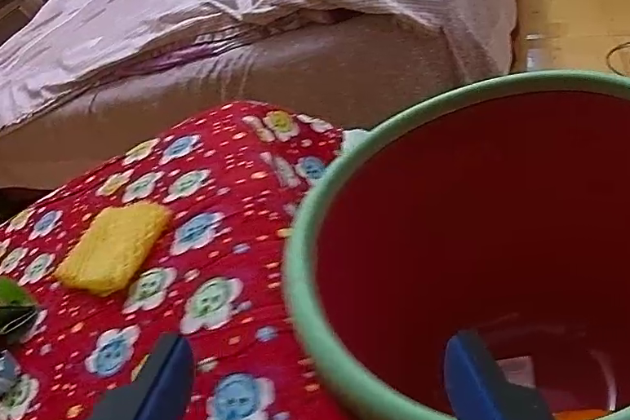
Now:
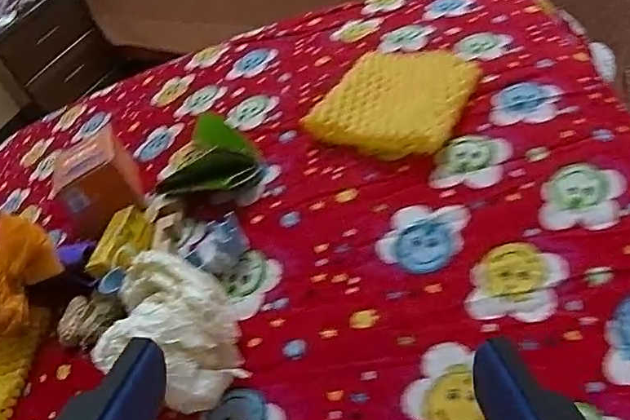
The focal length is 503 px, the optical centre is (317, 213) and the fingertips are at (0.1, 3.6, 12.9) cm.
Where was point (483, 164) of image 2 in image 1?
[156, 290]
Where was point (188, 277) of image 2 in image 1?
out of view
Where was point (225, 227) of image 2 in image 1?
[4, 360]
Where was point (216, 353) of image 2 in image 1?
out of view
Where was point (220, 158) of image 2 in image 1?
out of view
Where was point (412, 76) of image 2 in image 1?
[120, 227]
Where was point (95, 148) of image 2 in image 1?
out of view
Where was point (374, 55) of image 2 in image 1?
[110, 209]
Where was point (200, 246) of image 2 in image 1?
out of view
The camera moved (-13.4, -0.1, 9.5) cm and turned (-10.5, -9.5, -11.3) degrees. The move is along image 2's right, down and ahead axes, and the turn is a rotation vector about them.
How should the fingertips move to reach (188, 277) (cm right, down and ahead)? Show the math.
Same point in image 1: out of view, so can't triangulate
Estimated depth ~ 18.4 cm
Right of the camera = (x - centre x) * depth / focal length = (188 - 317) * 18.4 / 503 = -4.7 cm
Down from the camera = (y - centre y) * depth / focal length = (277 - 213) * 18.4 / 503 = 2.3 cm
Offset = (right, down, depth) - fingertips = (-4.7, 2.3, 18.4) - (0.1, 3.6, 12.9) = (-4.8, -1.3, 5.5) cm
If I closed now, would that point be between the fingertips? no
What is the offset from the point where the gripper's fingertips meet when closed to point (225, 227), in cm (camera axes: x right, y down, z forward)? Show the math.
Same point in image 1: (4, 360)
Lens distortion: too large to triangulate
Estimated depth ~ 24.0 cm
Right of the camera = (x - centre x) * depth / focal length = (225 - 317) * 24.0 / 503 = -4.4 cm
Down from the camera = (y - centre y) * depth / focal length = (227 - 213) * 24.0 / 503 = 0.7 cm
Offset = (right, down, depth) - fingertips = (-4.4, 0.7, 24.0) - (0.1, 3.6, 12.9) = (-4.5, -2.9, 11.1) cm
If I closed now, would that point be between the fingertips? no
